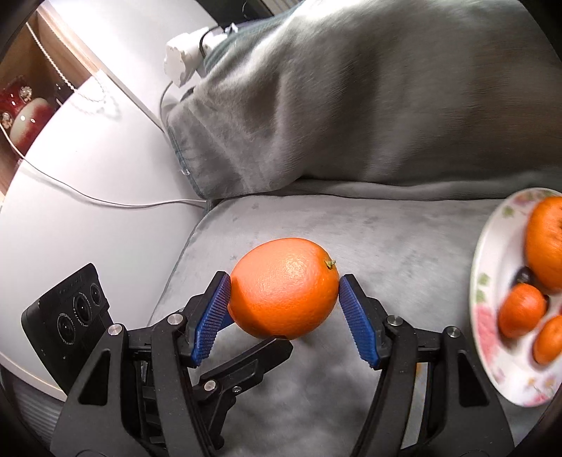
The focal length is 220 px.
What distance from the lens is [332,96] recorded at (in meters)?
0.152

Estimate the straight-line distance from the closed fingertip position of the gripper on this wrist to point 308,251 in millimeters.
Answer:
28

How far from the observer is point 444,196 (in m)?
0.176

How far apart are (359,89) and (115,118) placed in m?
0.392

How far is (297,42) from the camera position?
0.127 metres

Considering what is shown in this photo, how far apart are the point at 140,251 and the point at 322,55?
40.4 centimetres

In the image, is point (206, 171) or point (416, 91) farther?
point (206, 171)

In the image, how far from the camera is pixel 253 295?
0.362ft

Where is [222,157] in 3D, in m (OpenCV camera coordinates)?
(-0.091, -0.098, 0.312)

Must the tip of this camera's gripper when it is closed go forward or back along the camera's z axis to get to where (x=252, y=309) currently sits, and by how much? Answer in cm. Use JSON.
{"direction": "back", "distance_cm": 1.9}

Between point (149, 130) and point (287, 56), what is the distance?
319 millimetres

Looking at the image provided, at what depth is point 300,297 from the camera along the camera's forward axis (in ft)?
0.338

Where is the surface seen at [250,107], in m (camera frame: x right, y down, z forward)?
(-0.031, -0.114, 0.193)

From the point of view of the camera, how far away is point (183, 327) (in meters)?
0.071

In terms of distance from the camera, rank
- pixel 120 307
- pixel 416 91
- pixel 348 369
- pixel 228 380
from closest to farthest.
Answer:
1. pixel 228 380
2. pixel 416 91
3. pixel 348 369
4. pixel 120 307

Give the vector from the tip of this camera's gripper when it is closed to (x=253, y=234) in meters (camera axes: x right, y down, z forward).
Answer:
(-0.043, -0.019, 0.178)

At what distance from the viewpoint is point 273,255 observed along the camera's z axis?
0.380 ft

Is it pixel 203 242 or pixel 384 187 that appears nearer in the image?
pixel 384 187

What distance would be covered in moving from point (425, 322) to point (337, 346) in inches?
3.09

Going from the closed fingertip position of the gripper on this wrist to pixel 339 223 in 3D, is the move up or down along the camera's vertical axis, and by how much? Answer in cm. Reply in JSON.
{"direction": "up", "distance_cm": 3.5}

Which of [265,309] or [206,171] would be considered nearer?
[265,309]

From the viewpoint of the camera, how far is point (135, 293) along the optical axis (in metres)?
0.324

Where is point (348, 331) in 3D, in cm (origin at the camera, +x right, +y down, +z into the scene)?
(5.7, 9.5, 16.5)

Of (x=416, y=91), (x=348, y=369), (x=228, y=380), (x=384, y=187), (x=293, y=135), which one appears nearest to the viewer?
(x=228, y=380)

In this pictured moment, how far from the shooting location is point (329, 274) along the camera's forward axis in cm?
11.1

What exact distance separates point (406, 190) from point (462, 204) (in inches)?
2.61

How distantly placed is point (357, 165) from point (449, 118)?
0.413 ft
